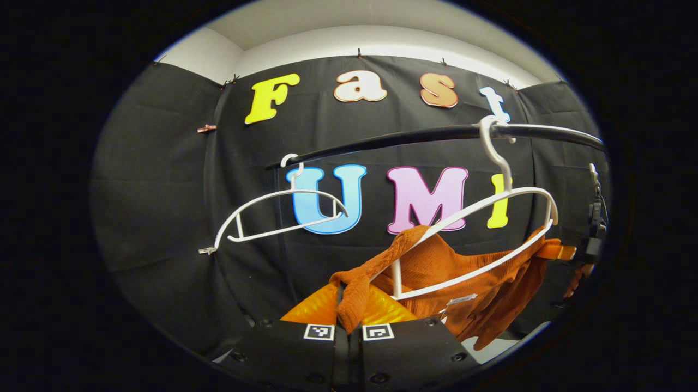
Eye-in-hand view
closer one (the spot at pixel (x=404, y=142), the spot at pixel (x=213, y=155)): the spot at pixel (x=404, y=142)
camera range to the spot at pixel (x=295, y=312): 8 cm
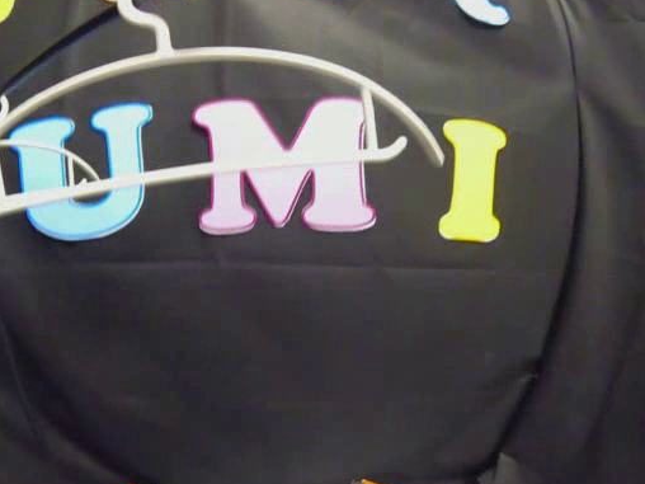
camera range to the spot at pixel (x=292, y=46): 76 cm
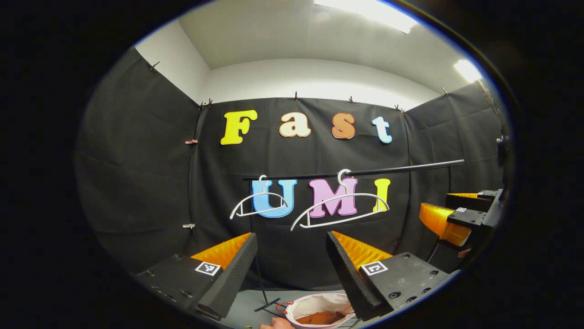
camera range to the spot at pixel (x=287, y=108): 114 cm
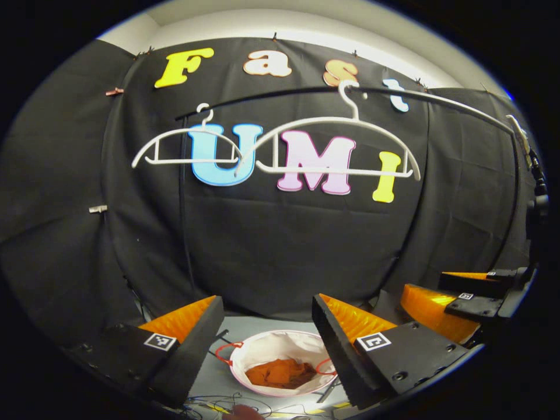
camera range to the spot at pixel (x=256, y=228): 83 cm
